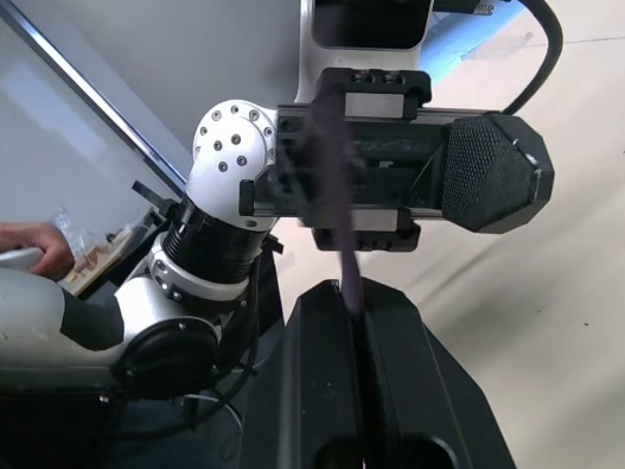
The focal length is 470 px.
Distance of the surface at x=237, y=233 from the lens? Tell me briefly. Seen from the camera, the surface at x=237, y=233 lies at a depth of 27 cm.
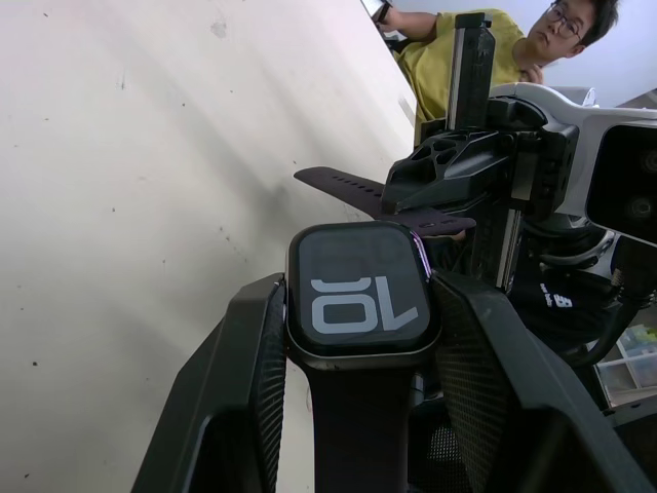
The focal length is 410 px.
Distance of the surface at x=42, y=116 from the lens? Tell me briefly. Seen from the camera, the surface at x=42, y=116 lies at a depth of 13 cm.
